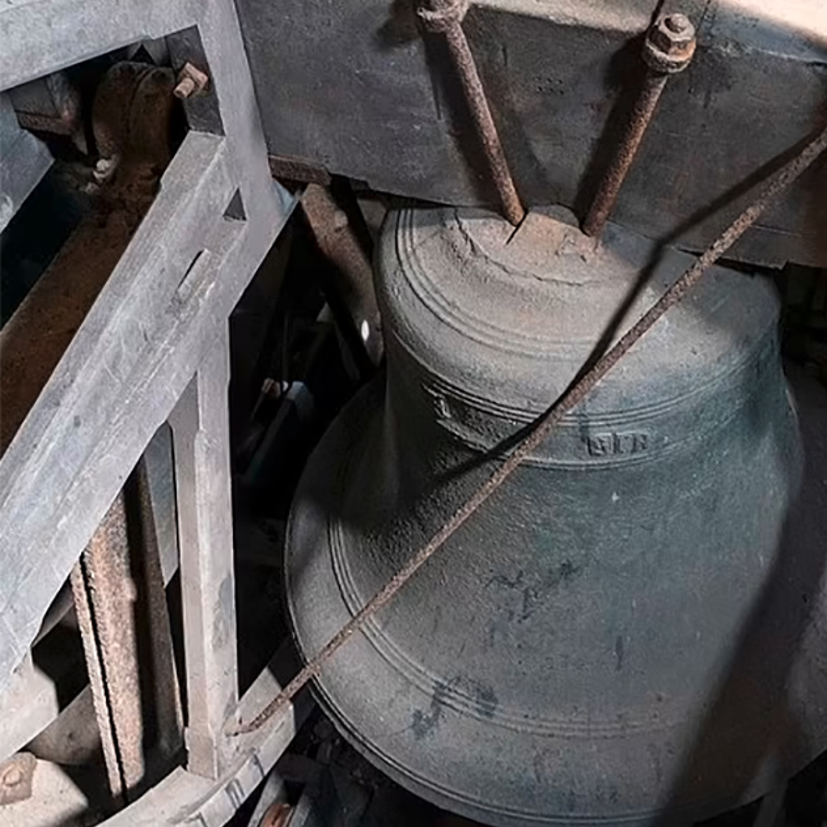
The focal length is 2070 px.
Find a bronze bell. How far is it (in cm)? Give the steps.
Pixel: (594, 542)
Endpoints: (404, 210), (742, 802)
Size in the image = √((742 - 404)² + (802 - 210)²) = 682 px
Physical size ≈ 86.0 cm
Depth = focal length · physical size / size in the image = 2070 · 86.0 / 682 = 261.0 cm
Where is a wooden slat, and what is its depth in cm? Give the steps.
Pixel: (206, 556)
Endpoints: (210, 777), (219, 327)
Size in the image = √((219 - 210)² + (777 - 327)²) = 450 px
Physical size ≈ 56.6 cm
Depth = focal length · physical size / size in the image = 2070 · 56.6 / 450 = 260.4 cm
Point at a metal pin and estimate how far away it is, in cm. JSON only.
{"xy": [462, 58], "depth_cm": 227.6}
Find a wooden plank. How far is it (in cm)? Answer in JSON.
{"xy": [572, 89], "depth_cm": 230.3}
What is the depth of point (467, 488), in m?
2.539
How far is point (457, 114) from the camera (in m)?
2.378
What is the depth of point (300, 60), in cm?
239.8
